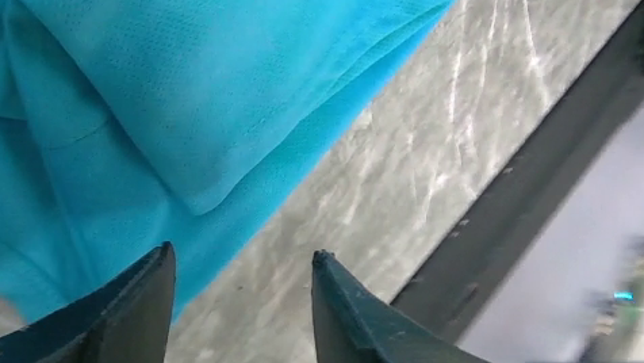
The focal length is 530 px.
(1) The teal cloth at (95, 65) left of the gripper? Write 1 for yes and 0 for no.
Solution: 1
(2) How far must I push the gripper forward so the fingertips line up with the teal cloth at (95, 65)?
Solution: 2.8cm or so.
